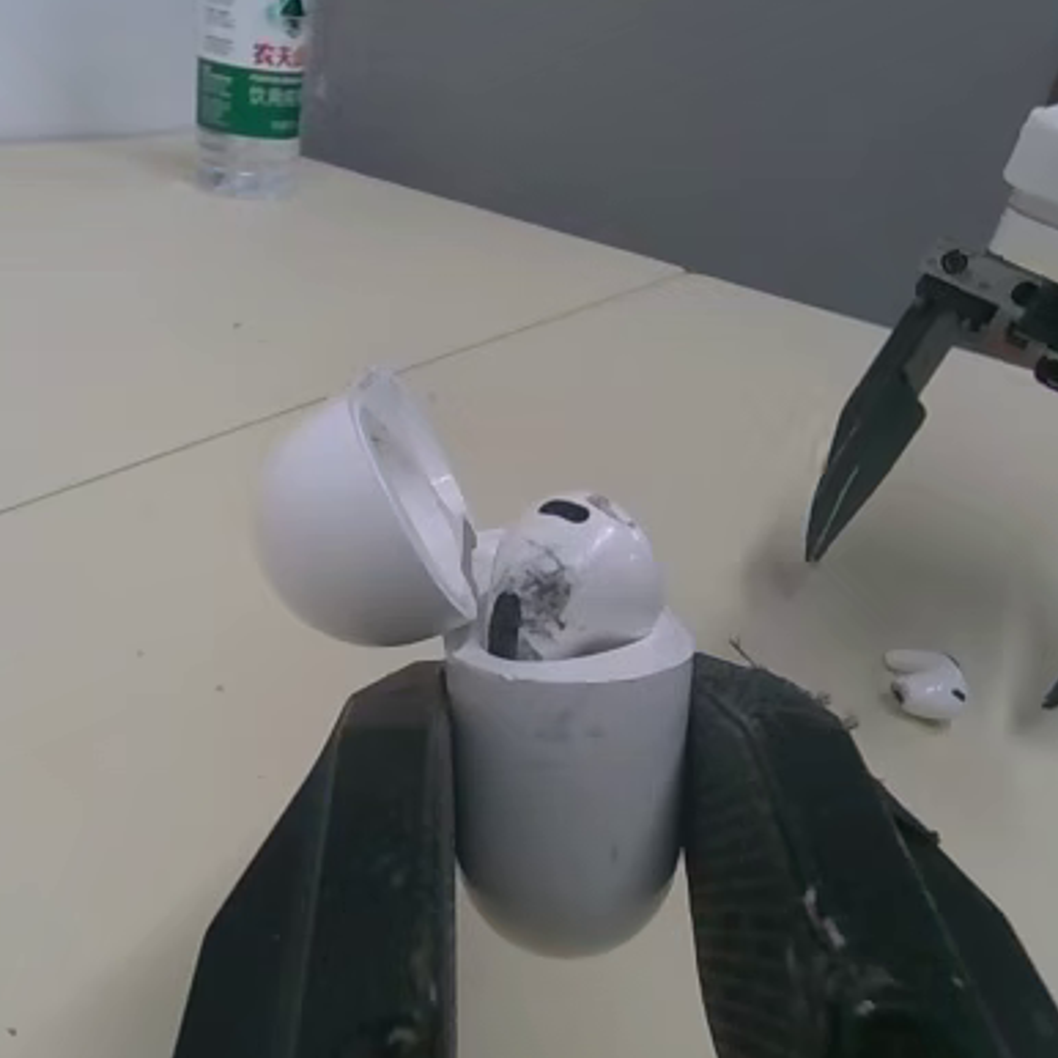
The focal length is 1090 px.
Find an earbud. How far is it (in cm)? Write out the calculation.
Position in the image: (930, 689)
Edges: (892, 686), (966, 686)
Span in the image = 966 - 892 = 74 px
Physical span ≈ 2.0 cm
Distance = focal length · physical span / span in the image = 1090 · 2.0 / 74 = 29.5 cm
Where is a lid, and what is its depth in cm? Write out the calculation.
Position in the image: (363, 530)
Edges: (312, 413), (411, 642)
Span in the image = √((411 - 312)² + (642 - 413)²) = 249 px
Physical span ≈ 2.0 cm
Distance = focal length · physical span / span in the image = 1090 · 2.0 / 249 = 8.8 cm
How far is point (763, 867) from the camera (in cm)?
6.8
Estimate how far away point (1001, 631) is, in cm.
32.6
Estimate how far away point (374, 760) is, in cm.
7.6
